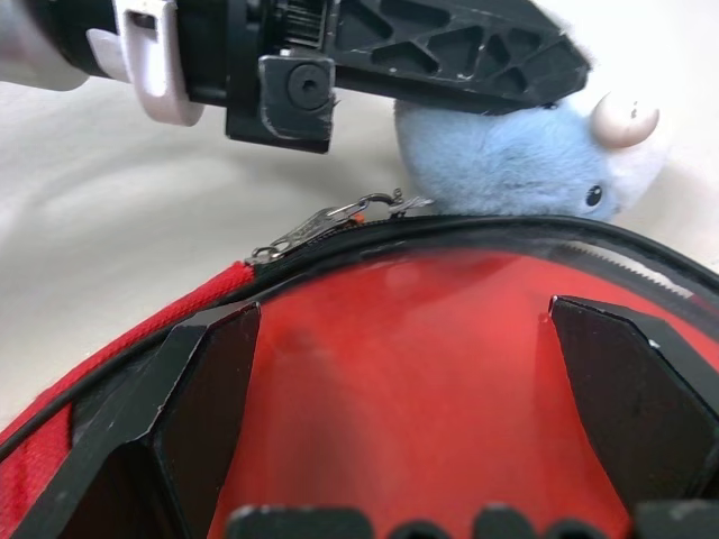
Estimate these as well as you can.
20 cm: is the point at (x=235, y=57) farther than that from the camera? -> No
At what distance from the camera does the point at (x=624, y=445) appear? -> ~7.6 cm
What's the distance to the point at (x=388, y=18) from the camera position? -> ~9.9 cm
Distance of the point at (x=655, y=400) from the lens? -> ~6.9 cm
